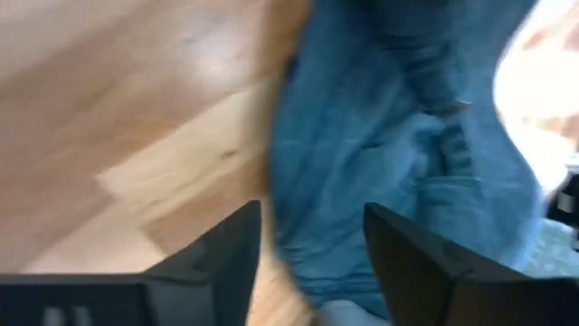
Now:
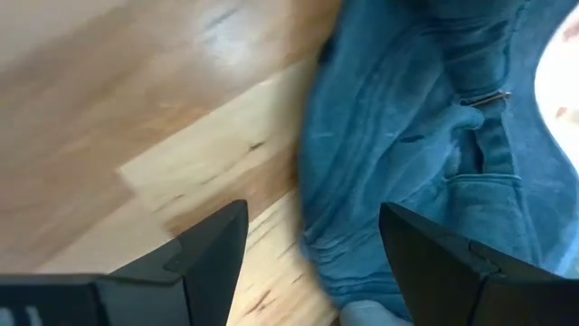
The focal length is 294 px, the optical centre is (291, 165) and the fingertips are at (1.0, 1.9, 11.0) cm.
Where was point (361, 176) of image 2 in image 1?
[328, 180]
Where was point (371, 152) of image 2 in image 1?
[335, 158]
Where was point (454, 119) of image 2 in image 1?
[415, 127]
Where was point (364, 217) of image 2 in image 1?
[334, 218]
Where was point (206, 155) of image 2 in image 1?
[182, 163]
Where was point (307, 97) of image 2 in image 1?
[275, 109]
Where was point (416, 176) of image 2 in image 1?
[383, 179]
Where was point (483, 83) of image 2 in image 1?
[441, 94]
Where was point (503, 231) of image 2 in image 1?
[467, 229]
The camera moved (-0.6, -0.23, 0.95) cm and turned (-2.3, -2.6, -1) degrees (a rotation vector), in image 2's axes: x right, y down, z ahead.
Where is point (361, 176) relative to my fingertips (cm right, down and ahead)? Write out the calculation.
Match in image 1: (328, 180)
Lens distortion: small
With the camera's turn undone = (328, 180) rotated by (2.3, 2.6, 1) degrees = (341, 169)
Disparity in x = 341 - 361 = -20 px
Pixels from centre = 341 - 291 = 50 px
Depth = (focal length * move right - pixels from centre * move ahead) / disparity = (294 * (-0.6) - 50 * 0.95) / (-20) = (-176.4 - 47.5) / (-20) = -223.9 / (-20) = 11.2 cm
Right of the camera = (x - centre x) * depth / focal length = (361 - 291) * 11.2 / 294 = 2.7 cm
Down from the camera = (y - centre y) * depth / focal length = (176 - 165) * 11.2 / 294 = 0.4 cm
Offset = (right, down, depth) - fingertips = (2.7, 0.4, 11.2) - (1.0, 1.9, 11.0) = (1.7, -1.5, 0.2) cm
Between the fingers? maybe
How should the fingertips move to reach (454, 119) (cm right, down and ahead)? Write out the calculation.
Match in image 1: (415, 127)
Lens distortion: small
With the camera's turn undone = (415, 127) rotated by (2.3, 2.6, 1) degrees = (433, 116)
Disparity in x = 433 - 454 = -21 px
Pixels from centre = 433 - 291 = 142 px
Depth = (focal length * move right - pixels from centre * move ahead) / disparity = (294 * (-0.6) - 142 * 0.95) / (-21) = (-176.4 - 134.9) / (-21) = -311.3 / (-21) = 14.8 cm
Right of the camera = (x - centre x) * depth / focal length = (454 - 291) * 14.8 / 294 = 8.2 cm
Down from the camera = (y - centre y) * depth / focal length = (119 - 165) * 14.8 / 294 = -2.3 cm
Offset = (right, down, depth) - fingertips = (8.2, -2.3, 14.8) - (1.0, 1.9, 11.0) = (7.2, -4.2, 3.8) cm
Between the fingers? no
